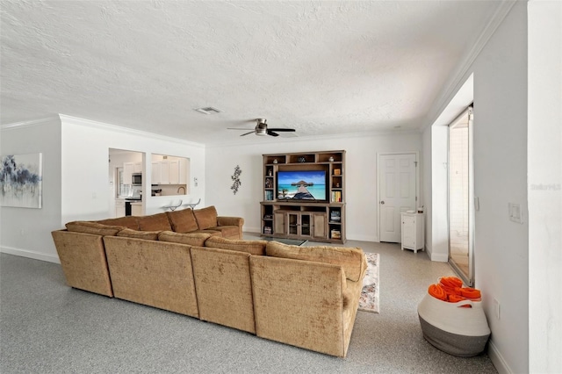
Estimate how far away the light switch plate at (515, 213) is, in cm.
159.4
